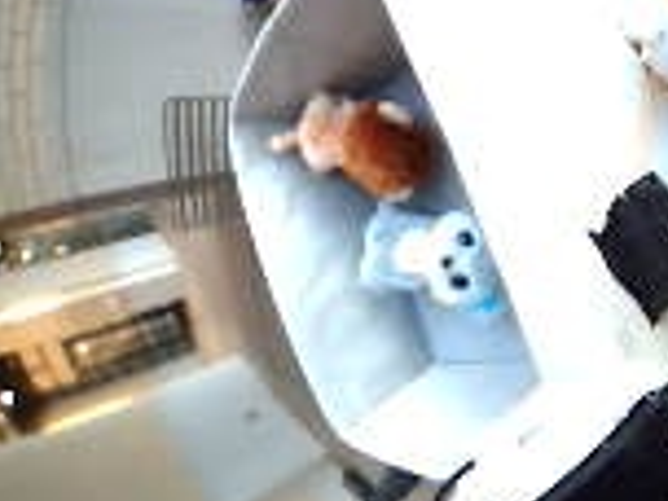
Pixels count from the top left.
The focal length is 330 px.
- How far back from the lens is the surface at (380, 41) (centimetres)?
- approx. 25.4 centimetres
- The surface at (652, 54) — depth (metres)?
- approx. 0.109 metres
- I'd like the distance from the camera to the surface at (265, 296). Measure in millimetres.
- approx. 3043 millimetres
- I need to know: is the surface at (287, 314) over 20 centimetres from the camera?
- yes
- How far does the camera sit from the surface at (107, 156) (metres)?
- approx. 1.109 metres
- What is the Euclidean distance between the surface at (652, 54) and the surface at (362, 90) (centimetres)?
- approx. 27.6 centimetres
